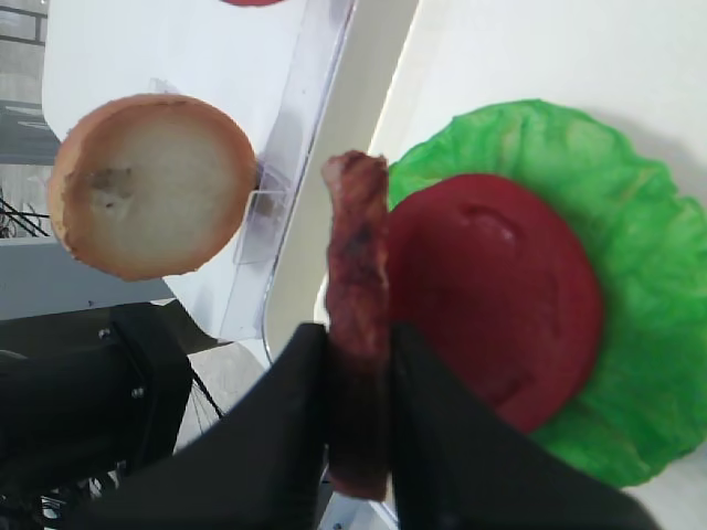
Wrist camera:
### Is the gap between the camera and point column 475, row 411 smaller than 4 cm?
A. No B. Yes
A. No

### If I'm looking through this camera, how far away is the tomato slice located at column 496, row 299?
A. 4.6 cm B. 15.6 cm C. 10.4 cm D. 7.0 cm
B. 15.6 cm

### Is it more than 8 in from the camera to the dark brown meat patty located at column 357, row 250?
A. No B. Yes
A. No

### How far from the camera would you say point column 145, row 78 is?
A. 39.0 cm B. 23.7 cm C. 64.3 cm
A. 39.0 cm

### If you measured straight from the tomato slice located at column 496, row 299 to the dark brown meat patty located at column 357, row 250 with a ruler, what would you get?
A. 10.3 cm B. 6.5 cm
B. 6.5 cm

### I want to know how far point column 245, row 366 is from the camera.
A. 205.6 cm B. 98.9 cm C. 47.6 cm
A. 205.6 cm

